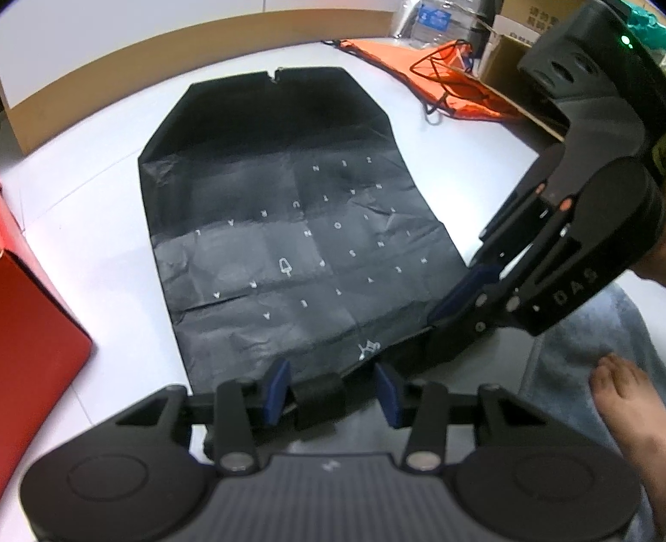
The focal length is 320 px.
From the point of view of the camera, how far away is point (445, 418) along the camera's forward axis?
74 millimetres

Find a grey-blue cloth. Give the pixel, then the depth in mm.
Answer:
(591, 332), 201 mm

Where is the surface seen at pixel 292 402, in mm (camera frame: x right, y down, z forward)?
(-18, 59, 133)

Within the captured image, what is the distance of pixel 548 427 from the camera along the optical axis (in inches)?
2.38

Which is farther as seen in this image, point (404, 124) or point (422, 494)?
point (404, 124)

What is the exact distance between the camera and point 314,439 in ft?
0.485

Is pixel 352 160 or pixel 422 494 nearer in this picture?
pixel 422 494

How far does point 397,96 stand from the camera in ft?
1.334

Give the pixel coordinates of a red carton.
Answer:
(28, 332)

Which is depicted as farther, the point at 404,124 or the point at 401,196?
the point at 404,124

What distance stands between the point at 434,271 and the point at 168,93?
447 millimetres

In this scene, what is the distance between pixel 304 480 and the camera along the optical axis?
53 mm

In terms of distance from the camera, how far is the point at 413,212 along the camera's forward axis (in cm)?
24.2

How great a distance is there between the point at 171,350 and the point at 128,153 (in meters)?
0.248

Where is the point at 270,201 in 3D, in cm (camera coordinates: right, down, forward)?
(-4.3, -4.9, 21.7)

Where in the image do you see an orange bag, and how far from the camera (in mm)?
[440,75], 504 mm

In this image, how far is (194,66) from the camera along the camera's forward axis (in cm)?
48.5

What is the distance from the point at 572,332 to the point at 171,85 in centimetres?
60.4

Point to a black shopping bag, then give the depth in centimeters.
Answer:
(269, 203), 21.6 centimeters

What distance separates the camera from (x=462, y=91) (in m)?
0.472

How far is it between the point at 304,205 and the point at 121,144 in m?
0.260
